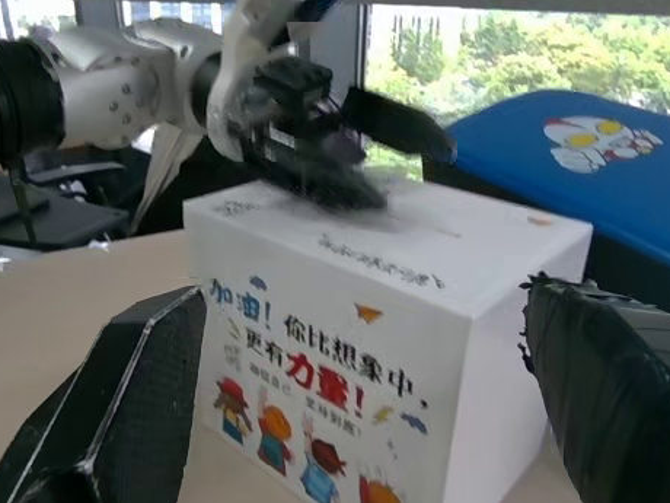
(1) Is the surface at x=236, y=212 more distant from the camera than 30 inches? Return a boolean.
Solution: false
(2) Figure out the depth difference between the surface at x=232, y=423 and the closer surface at x=377, y=328
Give it in inches.
Solution: 3.5 inches
(3) Find the distance between the surface at x=319, y=502 and the camera. Give it in inches.
Solution: 10.8 inches
(4) Depth of the surface at x=227, y=241 from the viewer? Give it in inches.
Solution: 10.7 inches
(5) camera to the surface at x=468, y=206 distance pls
Give it in inches.
Solution: 11.4 inches
(6) how far away is the surface at x=239, y=432 from the camera in this shot
Give it in inches.
Solution: 12.1 inches
